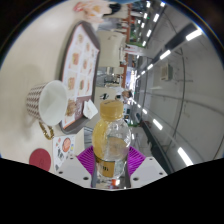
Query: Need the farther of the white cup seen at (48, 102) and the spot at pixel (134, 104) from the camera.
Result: The spot at pixel (134, 104).
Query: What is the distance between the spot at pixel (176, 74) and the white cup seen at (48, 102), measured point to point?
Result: 458 centimetres.
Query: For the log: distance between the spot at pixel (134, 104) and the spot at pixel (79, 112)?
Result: 773 centimetres.
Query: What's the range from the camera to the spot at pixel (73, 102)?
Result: 28 centimetres.
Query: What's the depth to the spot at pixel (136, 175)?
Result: 6 centimetres.
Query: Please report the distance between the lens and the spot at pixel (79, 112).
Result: 35 centimetres.
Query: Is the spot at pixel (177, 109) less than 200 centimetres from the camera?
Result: No.
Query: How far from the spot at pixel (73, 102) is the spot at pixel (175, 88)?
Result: 436 centimetres.
